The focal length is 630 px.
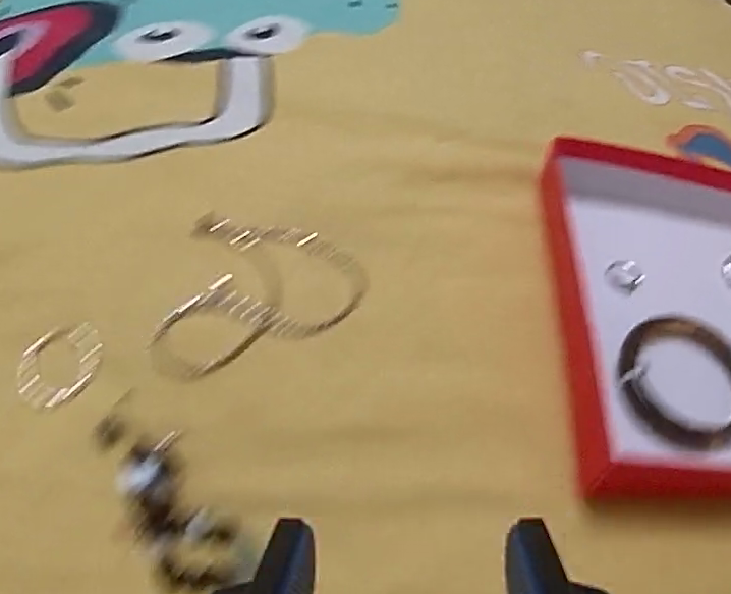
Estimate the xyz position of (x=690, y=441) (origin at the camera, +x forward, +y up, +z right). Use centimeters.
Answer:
(25.8, -6.5, 15.1)

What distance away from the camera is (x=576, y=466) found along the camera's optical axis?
0.823ft

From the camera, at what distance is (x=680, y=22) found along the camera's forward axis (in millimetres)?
661

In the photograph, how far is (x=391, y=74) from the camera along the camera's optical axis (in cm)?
45.1

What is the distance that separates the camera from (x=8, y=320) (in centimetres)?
29.5

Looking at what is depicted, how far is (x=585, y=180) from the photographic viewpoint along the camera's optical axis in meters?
0.358

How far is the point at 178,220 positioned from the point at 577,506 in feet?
0.834

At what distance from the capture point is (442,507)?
239 millimetres

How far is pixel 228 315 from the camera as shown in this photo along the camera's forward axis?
0.976 feet

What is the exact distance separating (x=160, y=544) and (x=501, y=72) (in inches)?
16.41

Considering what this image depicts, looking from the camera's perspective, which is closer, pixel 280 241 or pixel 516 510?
pixel 516 510

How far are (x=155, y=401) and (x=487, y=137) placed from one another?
0.265 metres

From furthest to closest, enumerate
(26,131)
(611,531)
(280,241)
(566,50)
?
(566,50)
(26,131)
(280,241)
(611,531)

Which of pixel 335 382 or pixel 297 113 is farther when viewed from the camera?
pixel 297 113

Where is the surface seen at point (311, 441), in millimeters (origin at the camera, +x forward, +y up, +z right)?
(256, -60, -23)

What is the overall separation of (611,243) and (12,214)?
36.3 centimetres

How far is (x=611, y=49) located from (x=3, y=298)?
55.4 centimetres

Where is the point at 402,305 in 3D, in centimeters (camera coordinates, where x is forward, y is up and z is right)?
(30.5, -0.4, 1.8)

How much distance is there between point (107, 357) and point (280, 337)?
0.278ft

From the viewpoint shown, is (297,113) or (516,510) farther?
(297,113)

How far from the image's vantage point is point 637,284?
321 millimetres

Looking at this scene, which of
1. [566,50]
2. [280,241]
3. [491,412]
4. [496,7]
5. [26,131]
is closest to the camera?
[491,412]

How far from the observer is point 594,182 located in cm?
35.9
